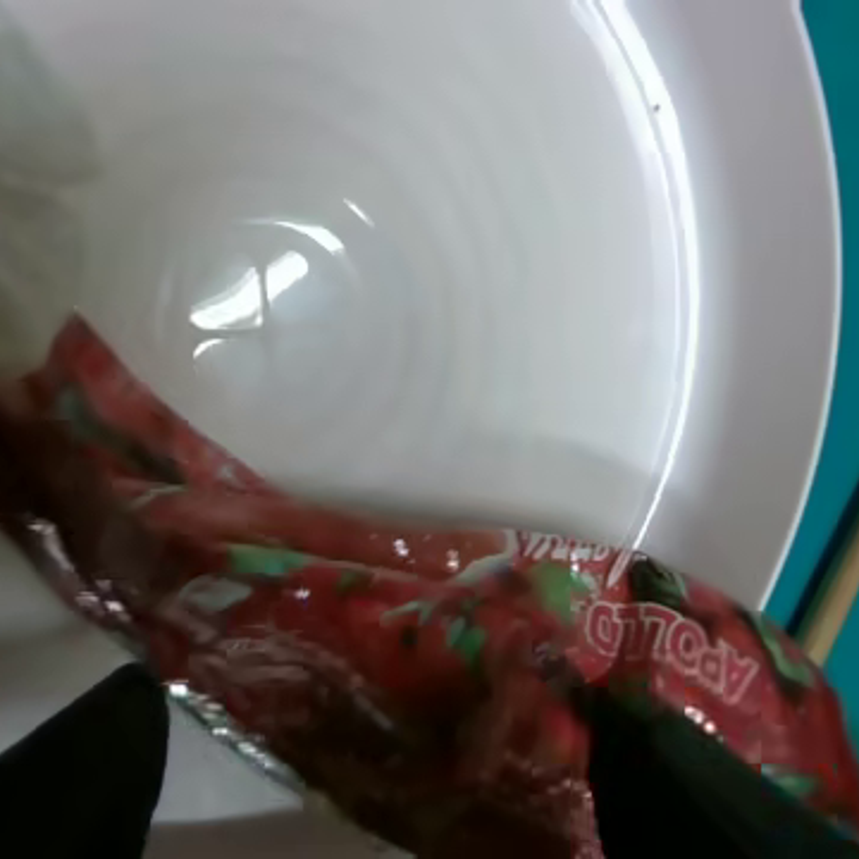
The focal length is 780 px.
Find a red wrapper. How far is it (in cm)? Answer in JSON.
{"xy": [382, 640], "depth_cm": 9.5}
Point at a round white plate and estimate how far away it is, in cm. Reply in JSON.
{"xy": [461, 213], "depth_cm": 12.1}
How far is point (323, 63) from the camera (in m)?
0.110
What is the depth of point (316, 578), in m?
0.097
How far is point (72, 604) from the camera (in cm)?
10.3
